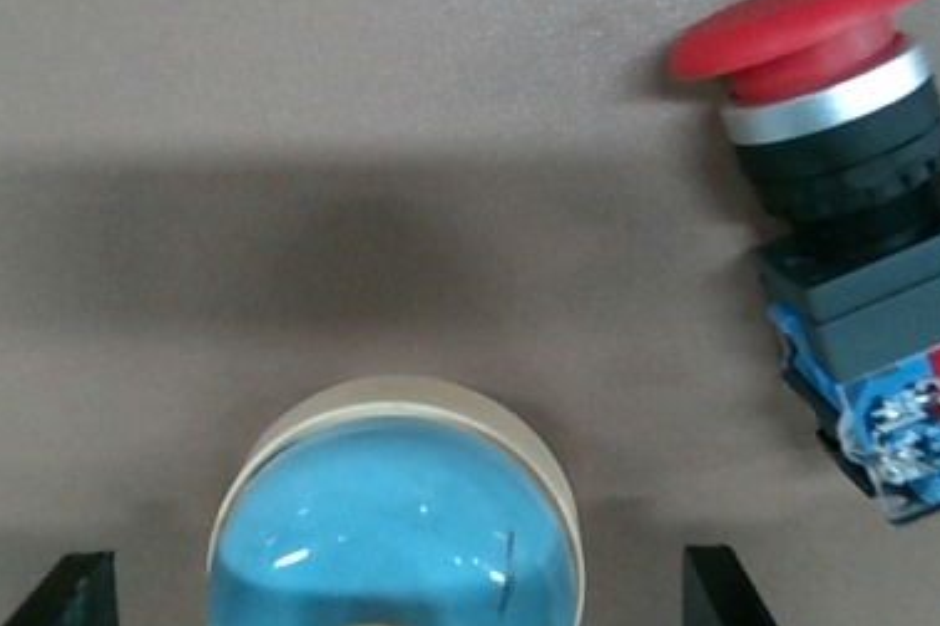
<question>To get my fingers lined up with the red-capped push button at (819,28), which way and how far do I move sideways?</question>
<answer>Right: 5.7 cm.</answer>
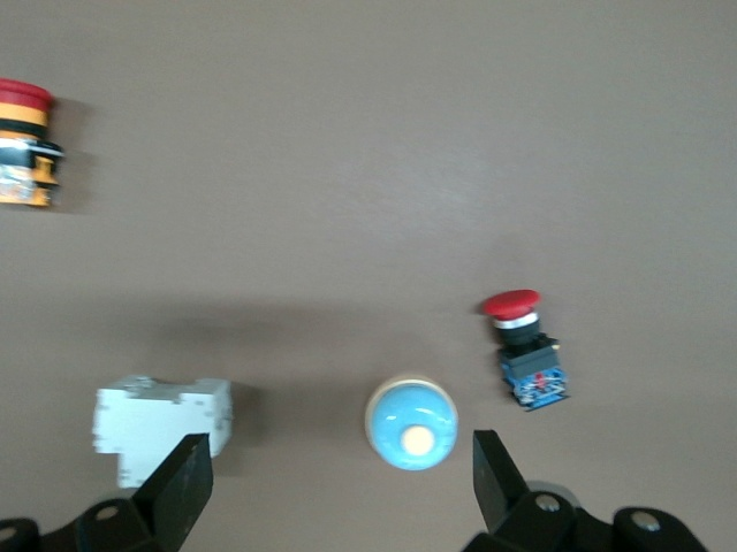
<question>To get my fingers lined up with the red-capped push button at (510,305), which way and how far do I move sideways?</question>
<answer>Right: 10.5 cm.</answer>
